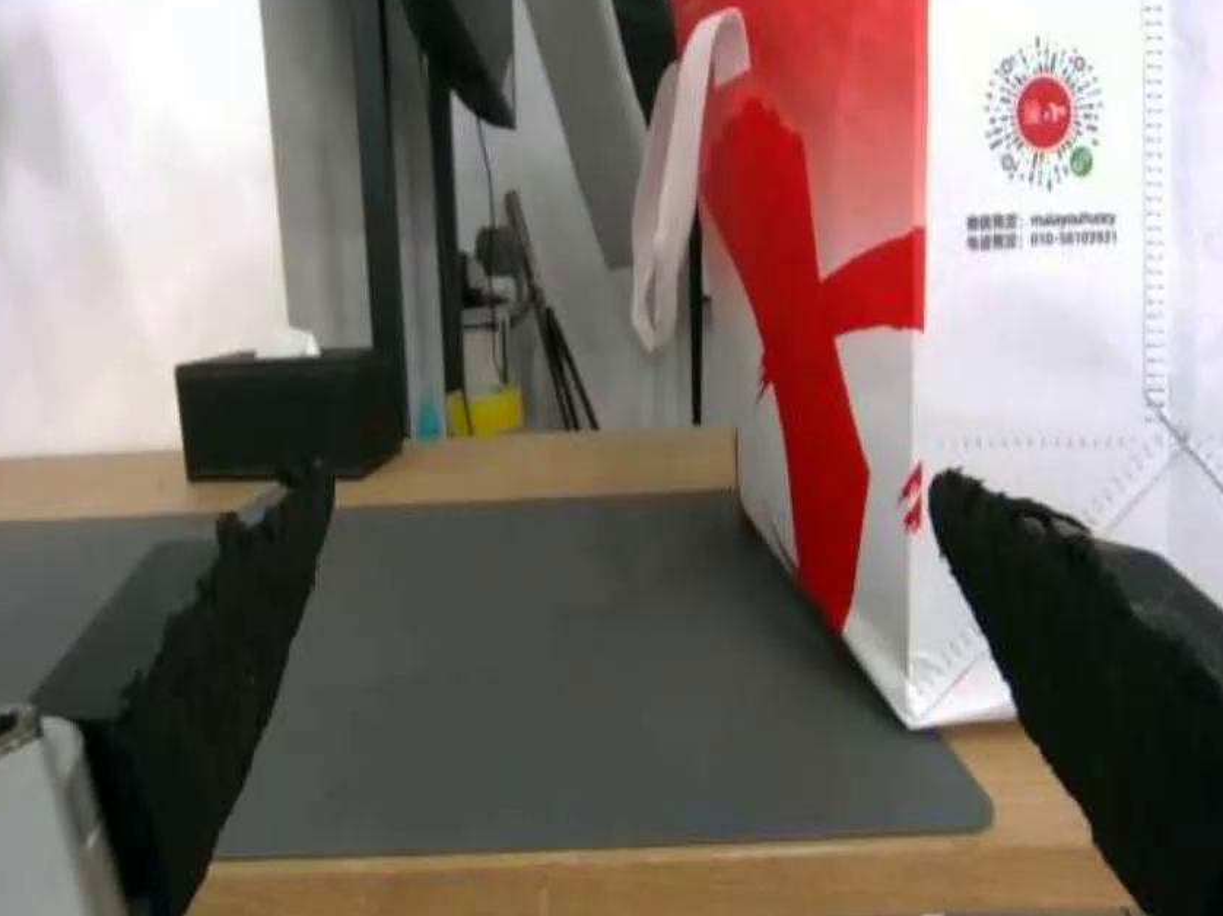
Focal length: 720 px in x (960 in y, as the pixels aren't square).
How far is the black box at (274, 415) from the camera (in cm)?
72.3
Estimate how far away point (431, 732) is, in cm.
32.7
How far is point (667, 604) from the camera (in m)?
0.43
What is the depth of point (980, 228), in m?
0.28
